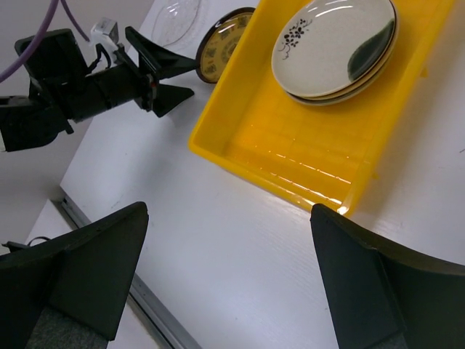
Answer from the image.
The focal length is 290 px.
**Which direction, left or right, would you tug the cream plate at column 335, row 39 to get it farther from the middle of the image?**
right

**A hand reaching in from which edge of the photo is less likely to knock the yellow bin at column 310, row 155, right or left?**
left

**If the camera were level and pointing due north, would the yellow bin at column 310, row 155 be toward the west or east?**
east

